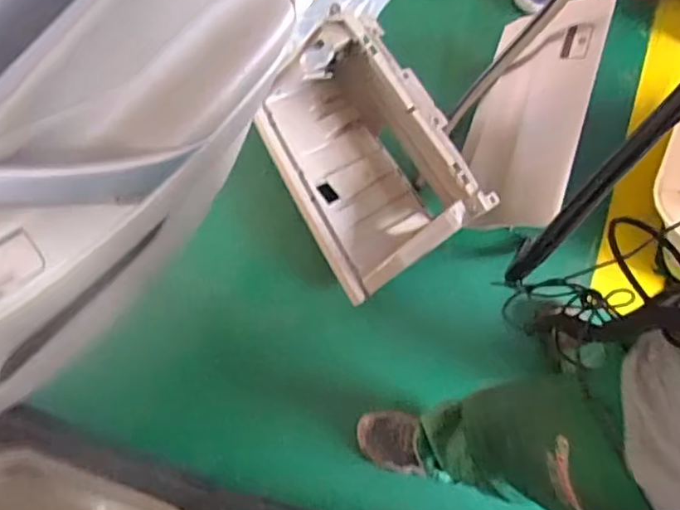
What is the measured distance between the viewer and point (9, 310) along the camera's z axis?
690 millimetres

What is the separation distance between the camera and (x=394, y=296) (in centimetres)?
138.9

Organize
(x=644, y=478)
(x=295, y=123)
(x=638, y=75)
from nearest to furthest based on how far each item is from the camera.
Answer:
(x=644, y=478) < (x=295, y=123) < (x=638, y=75)

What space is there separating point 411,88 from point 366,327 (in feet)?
1.74

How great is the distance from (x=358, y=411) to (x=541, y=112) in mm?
758

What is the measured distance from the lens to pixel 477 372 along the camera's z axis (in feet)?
4.41

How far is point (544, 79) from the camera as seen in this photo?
132.2 centimetres

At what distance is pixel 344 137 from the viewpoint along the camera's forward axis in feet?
4.70

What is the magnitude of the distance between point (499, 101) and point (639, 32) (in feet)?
1.52

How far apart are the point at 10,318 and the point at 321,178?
0.79m

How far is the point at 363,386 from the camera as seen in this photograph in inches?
53.17

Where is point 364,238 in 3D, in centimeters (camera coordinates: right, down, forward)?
(5.4, -3.9, 134.7)

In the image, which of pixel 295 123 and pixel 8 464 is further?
pixel 295 123

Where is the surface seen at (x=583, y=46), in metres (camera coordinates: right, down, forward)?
(0.517, -0.444, 1.264)

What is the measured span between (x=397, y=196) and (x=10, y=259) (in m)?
0.90

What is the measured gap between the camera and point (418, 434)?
4.165 ft

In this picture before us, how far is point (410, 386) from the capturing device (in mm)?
1351

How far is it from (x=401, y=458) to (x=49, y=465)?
0.65 meters

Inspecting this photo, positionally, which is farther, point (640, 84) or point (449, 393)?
point (640, 84)

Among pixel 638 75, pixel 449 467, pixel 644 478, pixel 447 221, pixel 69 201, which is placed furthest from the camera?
pixel 638 75

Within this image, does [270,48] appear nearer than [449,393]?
Yes

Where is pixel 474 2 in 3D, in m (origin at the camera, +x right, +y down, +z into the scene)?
(0.371, -0.697, 1.634)

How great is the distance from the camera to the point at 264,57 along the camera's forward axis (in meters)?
0.76
